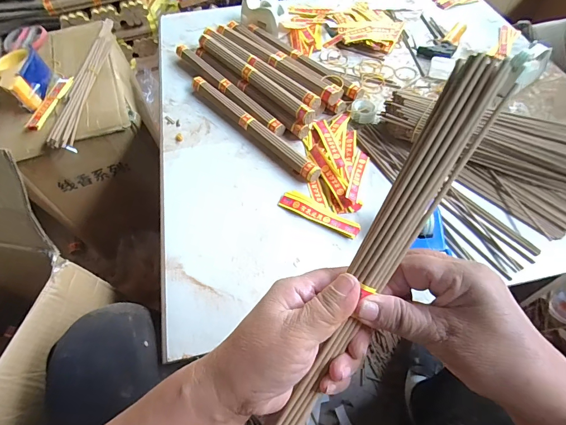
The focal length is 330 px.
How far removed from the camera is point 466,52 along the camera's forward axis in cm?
70.0

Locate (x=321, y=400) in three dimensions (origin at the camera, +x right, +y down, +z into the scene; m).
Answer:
(0.085, 0.414, 0.731)

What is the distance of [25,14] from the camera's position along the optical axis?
141.6cm

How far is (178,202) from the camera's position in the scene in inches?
19.24

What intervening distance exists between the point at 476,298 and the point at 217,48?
0.633m

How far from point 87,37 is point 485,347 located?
101.7 cm

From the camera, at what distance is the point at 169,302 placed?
41.6 cm

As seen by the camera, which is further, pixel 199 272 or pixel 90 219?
pixel 90 219

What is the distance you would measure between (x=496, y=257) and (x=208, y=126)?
0.491 meters

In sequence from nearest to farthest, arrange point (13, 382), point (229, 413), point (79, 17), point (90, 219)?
1. point (229, 413)
2. point (13, 382)
3. point (90, 219)
4. point (79, 17)

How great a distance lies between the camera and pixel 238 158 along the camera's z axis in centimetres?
54.5

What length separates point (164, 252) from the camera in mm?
452

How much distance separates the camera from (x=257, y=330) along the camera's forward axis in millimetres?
199

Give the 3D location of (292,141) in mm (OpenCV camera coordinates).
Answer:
(17, -120, 560)

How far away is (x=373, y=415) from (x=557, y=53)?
3.058ft

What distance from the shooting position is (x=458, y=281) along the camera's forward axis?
190 millimetres

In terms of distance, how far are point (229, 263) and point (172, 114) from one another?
0.322 m

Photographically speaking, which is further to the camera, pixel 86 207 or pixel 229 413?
pixel 86 207

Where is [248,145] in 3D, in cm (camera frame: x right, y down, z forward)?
(-5.8, -11.4, 56.2)

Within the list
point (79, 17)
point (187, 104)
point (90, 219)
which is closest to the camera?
point (187, 104)

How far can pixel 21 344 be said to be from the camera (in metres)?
0.413

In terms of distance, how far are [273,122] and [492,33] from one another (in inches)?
22.71
